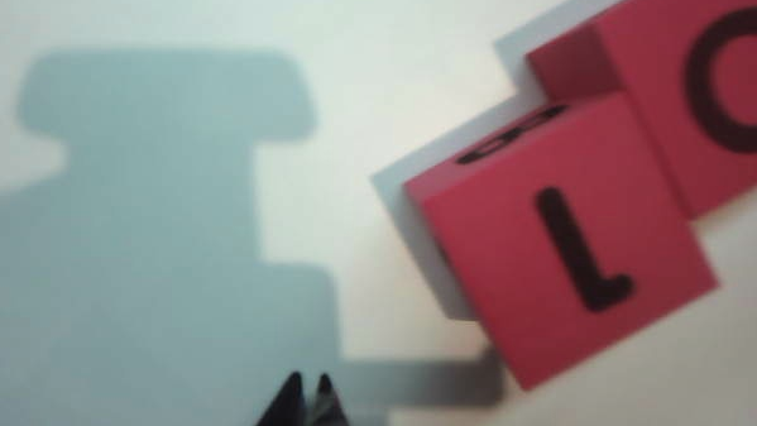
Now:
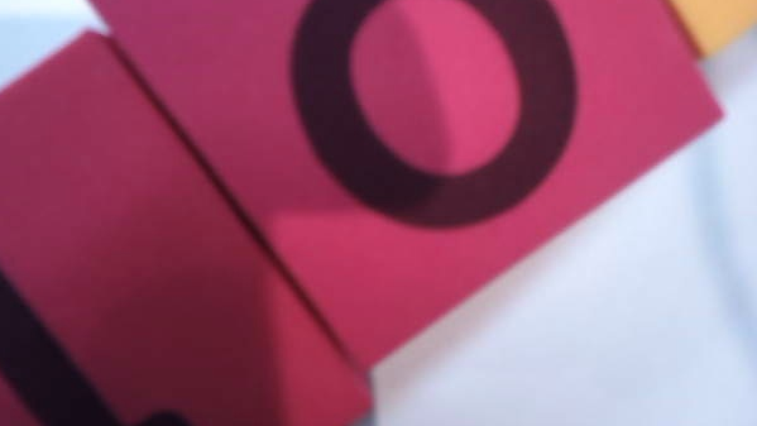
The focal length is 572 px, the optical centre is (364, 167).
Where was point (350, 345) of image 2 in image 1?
[692, 198]
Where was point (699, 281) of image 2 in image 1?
out of view
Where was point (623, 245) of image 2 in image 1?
out of view
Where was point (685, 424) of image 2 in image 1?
out of view
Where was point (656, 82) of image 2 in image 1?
out of view
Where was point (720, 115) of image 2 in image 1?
out of view
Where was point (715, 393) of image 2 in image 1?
out of view
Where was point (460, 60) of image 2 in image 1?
out of view
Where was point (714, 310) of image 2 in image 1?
out of view
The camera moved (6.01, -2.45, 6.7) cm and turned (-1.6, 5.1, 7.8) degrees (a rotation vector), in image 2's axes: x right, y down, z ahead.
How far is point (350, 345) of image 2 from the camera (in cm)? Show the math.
Same point in image 1: (692, 198)
Lens distortion: small
Without the rotation = (692, 198) rotated by (1.6, -5.1, -7.8) degrees = (628, 142)
Parallax in x = 628 − 350 = 278 px
Pixels from centre = 628 − 364 = 264 px
Depth = (focal length × move right − pixels from centre × move ahead) / parallax = (572 × 6.01 − 264 × 6.7) / 278 = (3437.72 − 1768.8) / 278 = 1668.92 / 278 = 6.0 cm
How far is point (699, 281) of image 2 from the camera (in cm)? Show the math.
Same point in image 1: out of view, so can't triangulate
Estimated depth ≈ 12.1 cm
